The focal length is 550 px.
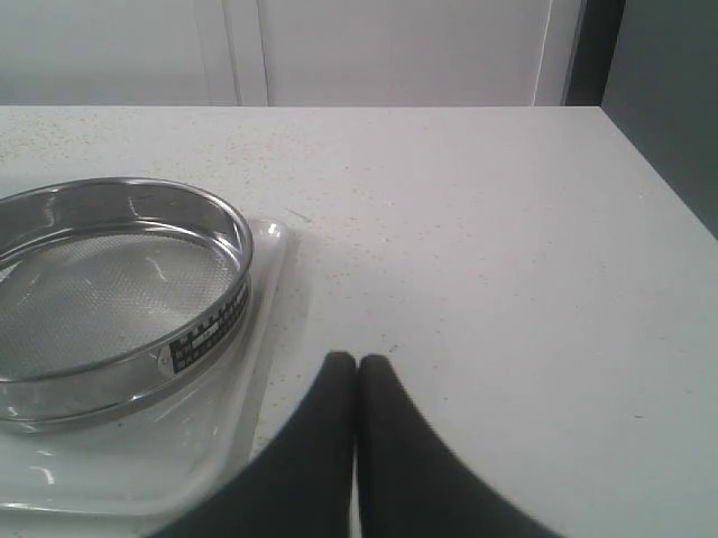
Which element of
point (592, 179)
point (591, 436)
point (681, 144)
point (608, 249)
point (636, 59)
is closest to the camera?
point (591, 436)

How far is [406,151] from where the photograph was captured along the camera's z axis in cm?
61.7

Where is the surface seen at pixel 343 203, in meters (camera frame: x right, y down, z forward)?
(-0.013, -0.040, 0.527)

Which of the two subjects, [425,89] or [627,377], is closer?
[627,377]

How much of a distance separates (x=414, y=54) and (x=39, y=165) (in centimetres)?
56.0

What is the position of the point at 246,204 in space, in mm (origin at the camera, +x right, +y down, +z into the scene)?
(-107, -39, 532)

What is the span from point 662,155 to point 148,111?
0.666 metres

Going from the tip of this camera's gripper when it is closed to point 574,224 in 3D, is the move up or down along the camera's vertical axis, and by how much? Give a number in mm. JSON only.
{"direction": "up", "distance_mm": 49}

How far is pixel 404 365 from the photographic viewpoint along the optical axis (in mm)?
355

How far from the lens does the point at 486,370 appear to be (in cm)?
35.0

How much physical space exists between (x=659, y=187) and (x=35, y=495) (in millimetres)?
544

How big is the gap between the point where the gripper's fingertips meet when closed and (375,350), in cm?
25.1

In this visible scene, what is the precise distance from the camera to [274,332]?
38.5 centimetres

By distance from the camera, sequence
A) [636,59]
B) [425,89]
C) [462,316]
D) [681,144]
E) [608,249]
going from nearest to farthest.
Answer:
[462,316]
[608,249]
[681,144]
[636,59]
[425,89]

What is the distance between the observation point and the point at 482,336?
374 millimetres

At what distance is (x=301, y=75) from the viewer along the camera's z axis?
0.901 metres

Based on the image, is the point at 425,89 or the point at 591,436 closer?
the point at 591,436

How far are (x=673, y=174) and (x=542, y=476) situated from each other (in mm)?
508

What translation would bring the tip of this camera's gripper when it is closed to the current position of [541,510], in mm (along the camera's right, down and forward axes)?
(91, 99, 155)

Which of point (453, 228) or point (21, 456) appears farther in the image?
point (453, 228)

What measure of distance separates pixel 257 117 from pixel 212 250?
0.320 m

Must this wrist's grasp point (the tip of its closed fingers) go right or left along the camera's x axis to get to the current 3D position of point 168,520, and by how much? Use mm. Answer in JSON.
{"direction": "left", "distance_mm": 93}

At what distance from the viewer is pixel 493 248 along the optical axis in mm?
458

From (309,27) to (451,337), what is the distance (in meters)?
0.645

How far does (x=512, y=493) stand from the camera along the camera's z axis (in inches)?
11.10

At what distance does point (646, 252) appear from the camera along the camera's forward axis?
1.459 ft

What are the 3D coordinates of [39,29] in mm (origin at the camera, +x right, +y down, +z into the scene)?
(-488, -331, 858)
